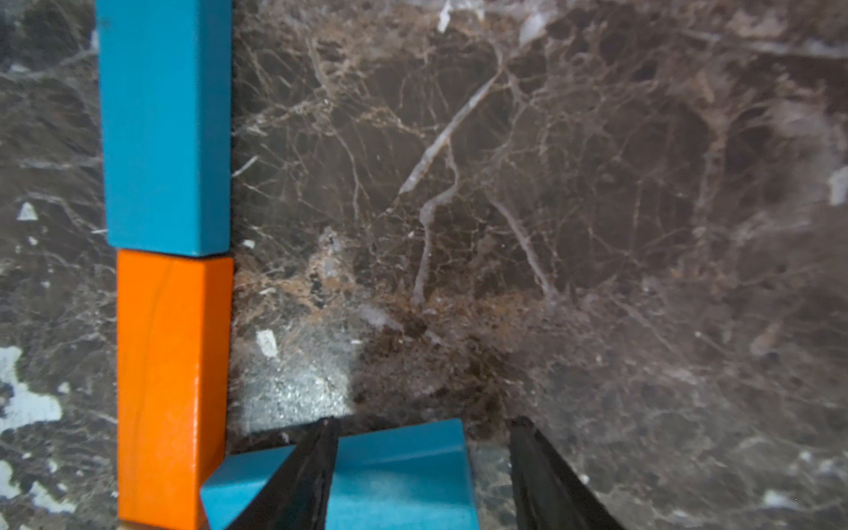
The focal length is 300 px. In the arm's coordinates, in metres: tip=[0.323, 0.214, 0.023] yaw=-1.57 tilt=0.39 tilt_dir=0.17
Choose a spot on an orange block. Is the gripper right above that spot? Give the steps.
Orange block: at (175, 293)
Spot straight below the gripper: (422, 435)
Error right in the picture ≈ -0.076 m
Error up in the picture ≈ 0.042 m
Picture right, in the arm's axes = (cos(yaw), sin(yaw)) = (cos(-1.57), sin(-1.57)) = (0.001, -1.000)
Picture up, in the arm's axes = (-sin(yaw), cos(yaw)) = (1.000, 0.001)
Move = error right × picture right + error up × picture up = -0.076 × (0.001, -1.000) + 0.042 × (1.000, 0.001) = (0.042, 0.076) m
Target = tip + move = (0.323, 0.214) + (0.042, 0.076) = (0.365, 0.290) m
Length of the move = √(0.042² + 0.076²) = 0.087 m
Lined up (within 0.02 m)? 0.087 ≥ 0.02, so no
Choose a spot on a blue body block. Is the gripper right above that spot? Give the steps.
Blue body block: at (166, 41)
Spot straight below the gripper: (422, 435)
Error right in the picture ≈ -0.070 m
Error up in the picture ≈ 0.108 m
Picture right, in the arm's axes = (cos(yaw), sin(yaw)) = (cos(-1.57), sin(-1.57)) = (0.001, -1.000)
Picture up, in the arm's axes = (-sin(yaw), cos(yaw)) = (1.000, 0.001)
Move = error right × picture right + error up × picture up = -0.070 × (0.001, -1.000) + 0.108 × (1.000, 0.001) = (0.108, 0.070) m
Target = tip + move = (0.323, 0.214) + (0.108, 0.070) = (0.431, 0.284) m
Length of the move = √(0.108² + 0.070²) = 0.129 m
Lined up (within 0.02 m)? 0.129 ≥ 0.02, so no
